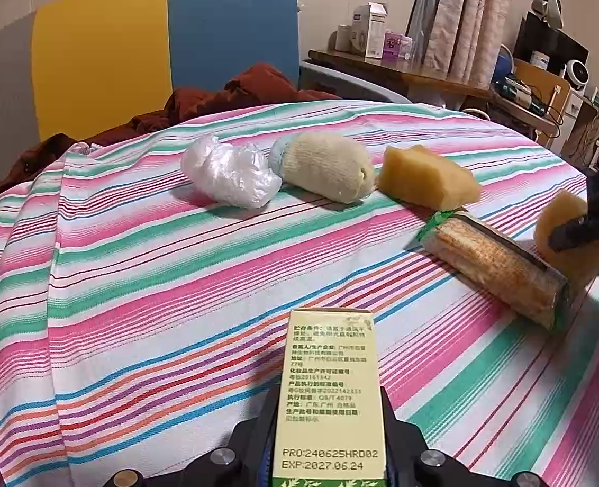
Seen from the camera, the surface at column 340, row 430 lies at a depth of 7.6 cm.
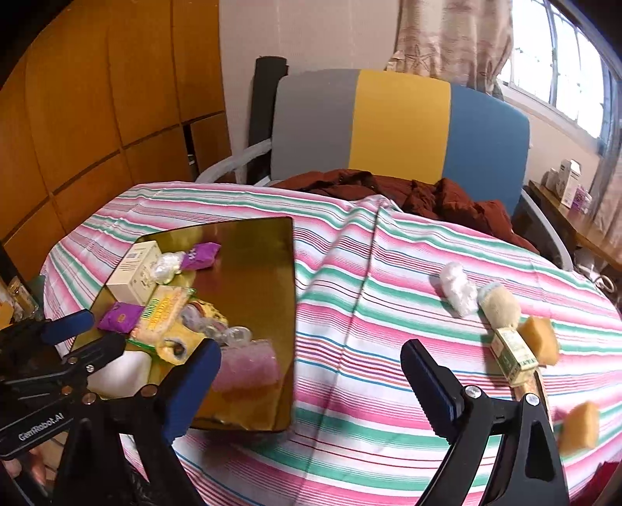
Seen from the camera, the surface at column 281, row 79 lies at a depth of 83.1 cm.
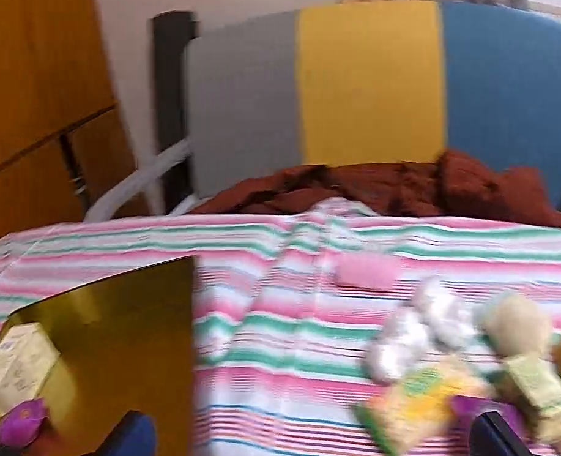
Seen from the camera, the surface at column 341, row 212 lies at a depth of 51.9 cm.
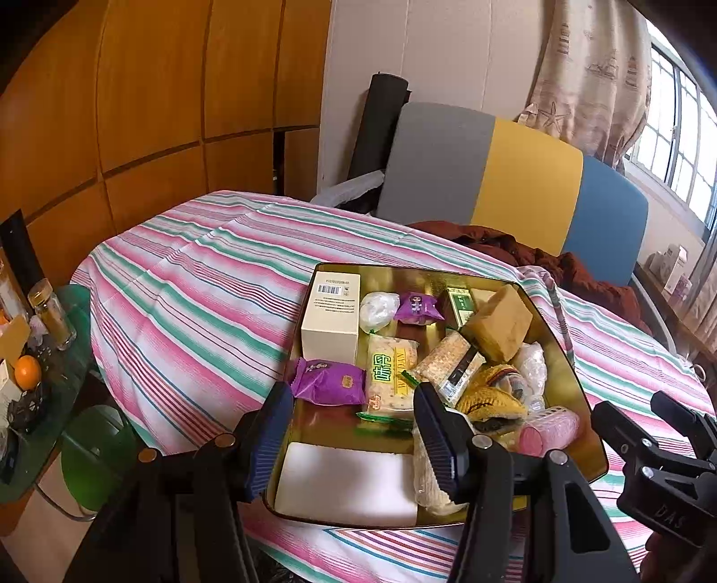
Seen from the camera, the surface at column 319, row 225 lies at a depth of 52.5 cm.
